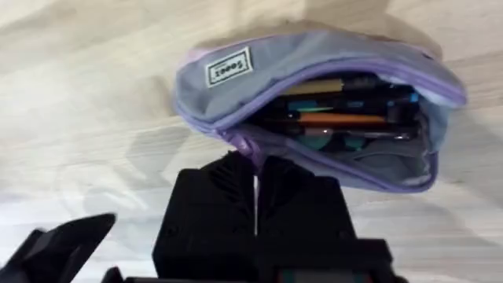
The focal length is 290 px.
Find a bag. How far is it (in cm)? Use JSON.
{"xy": [233, 78], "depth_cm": 22.3}
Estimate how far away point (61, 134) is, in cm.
36.4
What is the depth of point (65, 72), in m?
0.312
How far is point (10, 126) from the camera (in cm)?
37.6
